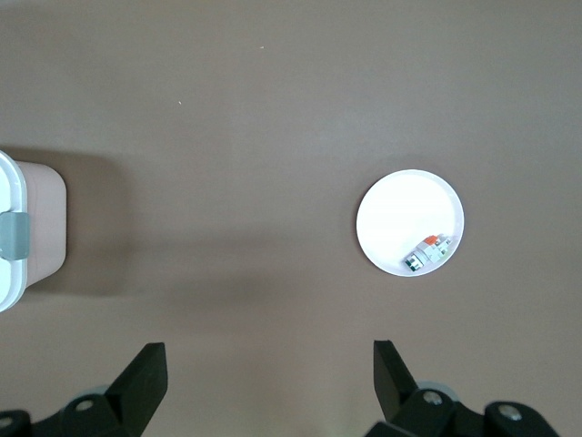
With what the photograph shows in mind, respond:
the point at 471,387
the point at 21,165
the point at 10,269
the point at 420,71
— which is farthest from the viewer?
the point at 471,387

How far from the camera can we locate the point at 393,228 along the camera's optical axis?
61.6 centimetres

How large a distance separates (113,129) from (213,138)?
0.17 metres

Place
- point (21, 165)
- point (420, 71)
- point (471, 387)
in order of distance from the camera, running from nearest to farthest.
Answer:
point (21, 165)
point (420, 71)
point (471, 387)

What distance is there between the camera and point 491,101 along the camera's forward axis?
23.36 inches

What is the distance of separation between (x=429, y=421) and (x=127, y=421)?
0.10m

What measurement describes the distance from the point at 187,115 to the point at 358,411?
24.53 inches

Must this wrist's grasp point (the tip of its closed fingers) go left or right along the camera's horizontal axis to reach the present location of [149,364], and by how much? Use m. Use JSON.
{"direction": "left", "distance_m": 0.044}

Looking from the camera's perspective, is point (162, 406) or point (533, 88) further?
point (162, 406)

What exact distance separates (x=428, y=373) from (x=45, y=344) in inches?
28.20

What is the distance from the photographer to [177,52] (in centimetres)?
59.0

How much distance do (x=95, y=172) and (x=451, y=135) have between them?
0.62m

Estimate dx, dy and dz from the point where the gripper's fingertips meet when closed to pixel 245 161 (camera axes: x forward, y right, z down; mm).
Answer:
(446, -71, -160)

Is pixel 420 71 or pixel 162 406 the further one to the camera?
pixel 162 406

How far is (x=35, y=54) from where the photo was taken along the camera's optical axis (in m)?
0.59

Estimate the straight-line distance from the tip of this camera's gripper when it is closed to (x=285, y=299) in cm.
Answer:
48.0

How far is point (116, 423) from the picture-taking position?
9.2cm

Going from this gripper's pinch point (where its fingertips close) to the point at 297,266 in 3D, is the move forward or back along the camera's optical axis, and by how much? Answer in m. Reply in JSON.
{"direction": "forward", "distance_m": 0.465}

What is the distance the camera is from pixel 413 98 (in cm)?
59.4

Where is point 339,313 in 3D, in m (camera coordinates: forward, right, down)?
(0.638, 0.084, 0.170)

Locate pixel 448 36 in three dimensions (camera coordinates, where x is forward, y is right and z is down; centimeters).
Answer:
(58.2, 26.0, -30.5)

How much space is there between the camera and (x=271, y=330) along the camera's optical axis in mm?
643

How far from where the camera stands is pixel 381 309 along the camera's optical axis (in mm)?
636

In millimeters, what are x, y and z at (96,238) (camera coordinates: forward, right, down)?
(628, -353, 33)

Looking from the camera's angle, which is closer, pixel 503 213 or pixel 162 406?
pixel 503 213

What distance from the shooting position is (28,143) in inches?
24.01

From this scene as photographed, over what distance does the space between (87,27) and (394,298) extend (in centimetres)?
70.5
